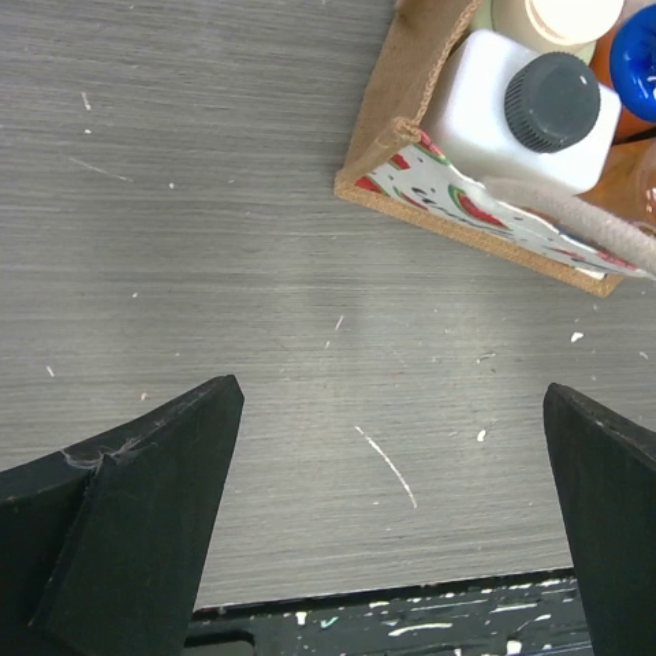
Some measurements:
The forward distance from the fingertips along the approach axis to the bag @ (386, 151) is 13.4 centimeters.
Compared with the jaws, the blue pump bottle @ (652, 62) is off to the right.
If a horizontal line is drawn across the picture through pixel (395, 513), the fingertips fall above it.
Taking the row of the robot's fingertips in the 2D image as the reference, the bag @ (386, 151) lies above it.
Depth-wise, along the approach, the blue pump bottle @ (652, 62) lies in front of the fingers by 17.3 centimeters.
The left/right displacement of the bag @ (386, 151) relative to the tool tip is 0.4 centimeters to the left.
